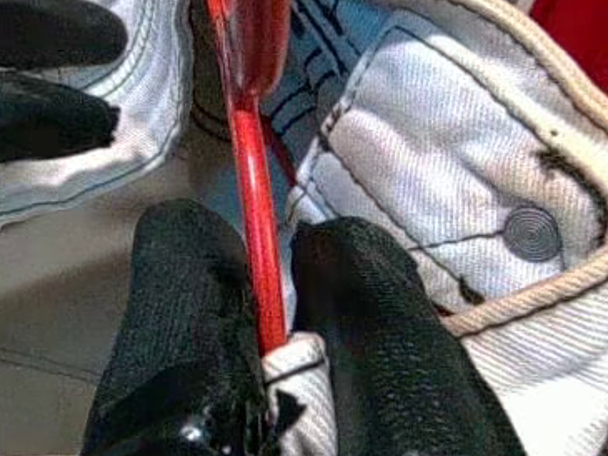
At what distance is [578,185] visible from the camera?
0.307 ft

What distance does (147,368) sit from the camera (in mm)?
62

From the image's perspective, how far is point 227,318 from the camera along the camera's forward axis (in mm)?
71

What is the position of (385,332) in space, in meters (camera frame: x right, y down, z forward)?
(0.008, 0.010, 0.071)

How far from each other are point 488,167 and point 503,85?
0.040ft

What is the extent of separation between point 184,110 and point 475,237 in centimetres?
9.2

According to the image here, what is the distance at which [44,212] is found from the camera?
0.642 ft

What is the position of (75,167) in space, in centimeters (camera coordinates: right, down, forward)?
(-6.8, -1.8, 19.3)

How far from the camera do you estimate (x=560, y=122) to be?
9.3cm

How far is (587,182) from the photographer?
93 mm

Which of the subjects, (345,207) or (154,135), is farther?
(154,135)

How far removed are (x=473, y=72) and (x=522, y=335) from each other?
3.9 centimetres

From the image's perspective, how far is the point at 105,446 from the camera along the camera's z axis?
0.190 ft

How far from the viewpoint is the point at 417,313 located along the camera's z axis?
7.5 centimetres

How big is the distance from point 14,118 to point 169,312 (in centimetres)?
11.9

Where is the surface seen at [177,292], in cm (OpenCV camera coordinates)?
(-1.4, 0.7, 7.1)

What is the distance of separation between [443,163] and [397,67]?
0.058 feet

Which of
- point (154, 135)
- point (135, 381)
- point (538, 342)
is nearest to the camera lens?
point (135, 381)

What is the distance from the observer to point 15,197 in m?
0.194

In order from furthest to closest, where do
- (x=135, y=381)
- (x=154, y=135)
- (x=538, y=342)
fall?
(x=154, y=135) → (x=538, y=342) → (x=135, y=381)

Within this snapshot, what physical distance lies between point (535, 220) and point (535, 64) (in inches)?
0.87

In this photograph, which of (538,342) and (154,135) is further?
(154,135)

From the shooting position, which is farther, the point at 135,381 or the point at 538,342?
the point at 538,342
